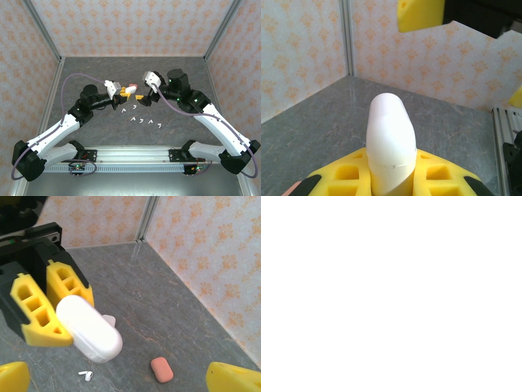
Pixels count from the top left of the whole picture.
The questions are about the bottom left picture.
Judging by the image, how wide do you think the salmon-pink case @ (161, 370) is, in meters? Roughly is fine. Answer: 0.04
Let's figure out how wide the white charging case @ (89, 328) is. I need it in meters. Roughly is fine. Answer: 0.03
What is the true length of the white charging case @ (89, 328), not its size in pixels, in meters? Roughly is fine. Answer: 0.06
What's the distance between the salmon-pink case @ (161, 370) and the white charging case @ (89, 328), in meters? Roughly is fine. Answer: 0.36
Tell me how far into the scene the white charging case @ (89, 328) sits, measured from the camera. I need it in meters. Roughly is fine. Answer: 0.13
